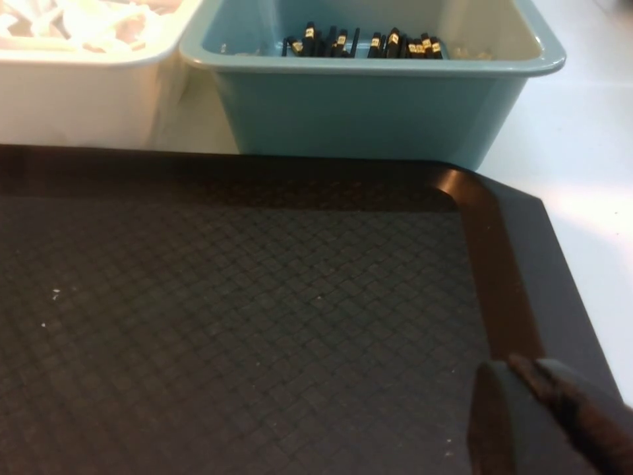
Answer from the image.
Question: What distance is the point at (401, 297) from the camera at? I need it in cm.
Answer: about 30.8 centimeters

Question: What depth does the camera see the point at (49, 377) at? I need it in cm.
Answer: about 26.8 centimeters

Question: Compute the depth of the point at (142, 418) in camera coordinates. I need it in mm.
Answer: about 252 millimeters

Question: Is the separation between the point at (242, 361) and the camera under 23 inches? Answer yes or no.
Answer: yes

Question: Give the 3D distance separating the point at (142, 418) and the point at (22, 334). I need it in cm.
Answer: about 8.3 centimeters

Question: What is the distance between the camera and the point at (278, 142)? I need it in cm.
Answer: about 39.3 centimeters

